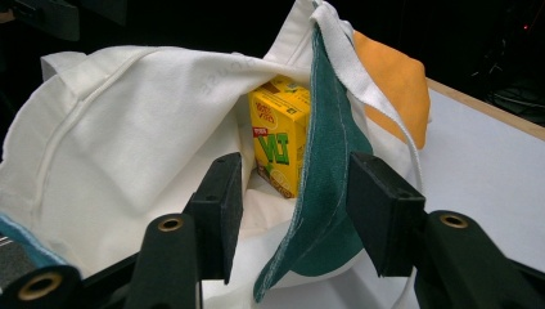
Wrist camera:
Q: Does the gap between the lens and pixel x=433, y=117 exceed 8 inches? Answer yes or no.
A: yes
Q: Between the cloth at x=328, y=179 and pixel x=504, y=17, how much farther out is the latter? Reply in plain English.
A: The additional distance from the camera to pixel x=504, y=17, beyond the cloth at x=328, y=179, is 47.0 inches.
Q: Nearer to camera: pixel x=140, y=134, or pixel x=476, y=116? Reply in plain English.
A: Of pixel x=140, y=134 and pixel x=476, y=116, the one in front from the camera's view is pixel x=140, y=134.
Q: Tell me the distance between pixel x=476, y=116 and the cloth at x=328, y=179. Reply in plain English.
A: Pixel x=476, y=116 and the cloth at x=328, y=179 are 14.3 inches apart.
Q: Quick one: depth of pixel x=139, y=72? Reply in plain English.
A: From the look of it, pixel x=139, y=72 is 8.3 inches from the camera.
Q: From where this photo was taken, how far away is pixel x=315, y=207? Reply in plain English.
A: The photo places pixel x=315, y=207 at a depth of 4.4 inches.
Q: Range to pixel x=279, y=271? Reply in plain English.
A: Seen from the camera, pixel x=279, y=271 lies at a depth of 4.3 inches.
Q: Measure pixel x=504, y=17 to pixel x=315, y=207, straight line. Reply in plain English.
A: The segment joining pixel x=504, y=17 and pixel x=315, y=207 has a length of 68.8 inches.
